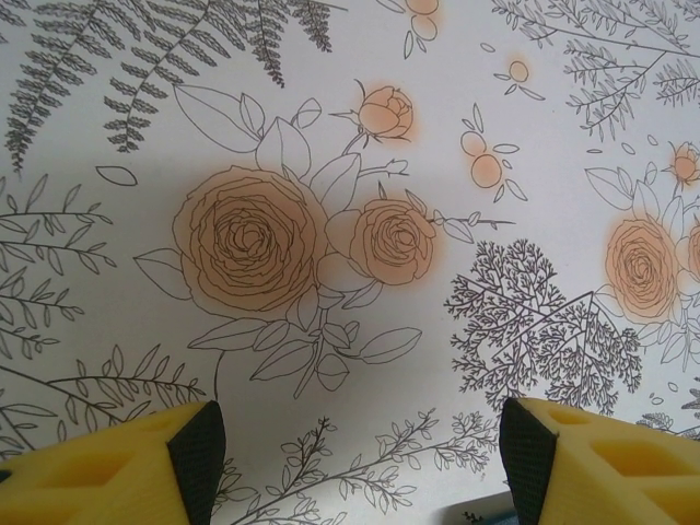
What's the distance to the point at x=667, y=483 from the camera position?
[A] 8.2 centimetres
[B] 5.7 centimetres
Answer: B
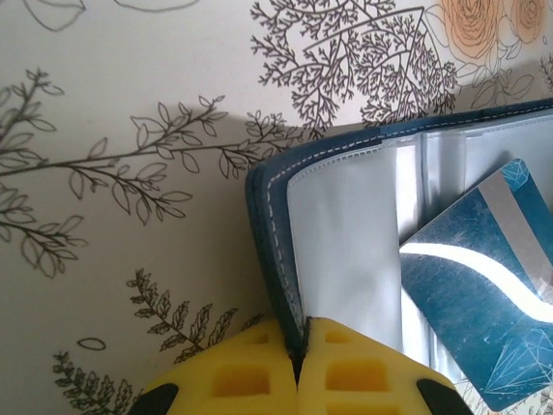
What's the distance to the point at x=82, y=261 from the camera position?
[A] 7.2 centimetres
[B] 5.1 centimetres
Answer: A
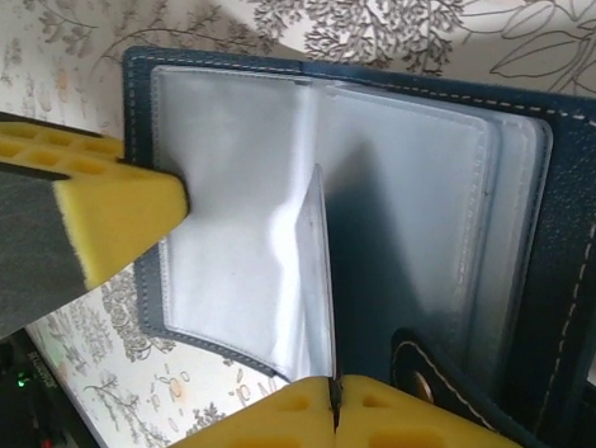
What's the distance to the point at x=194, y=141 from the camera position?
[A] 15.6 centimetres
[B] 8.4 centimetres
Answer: A
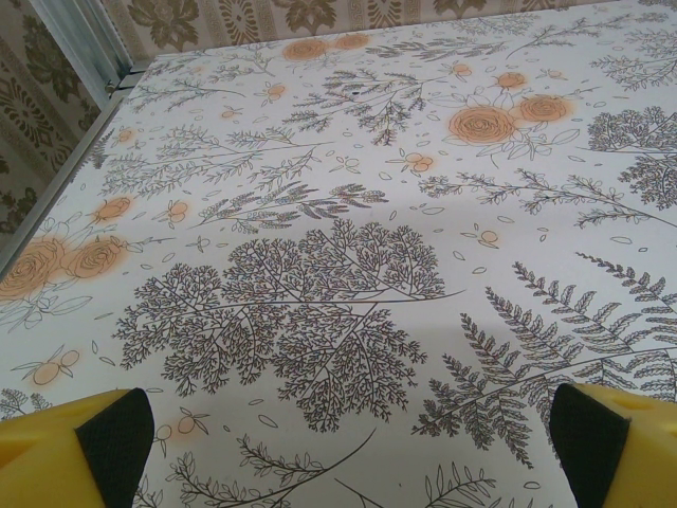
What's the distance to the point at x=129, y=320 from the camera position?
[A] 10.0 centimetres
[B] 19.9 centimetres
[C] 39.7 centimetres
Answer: B
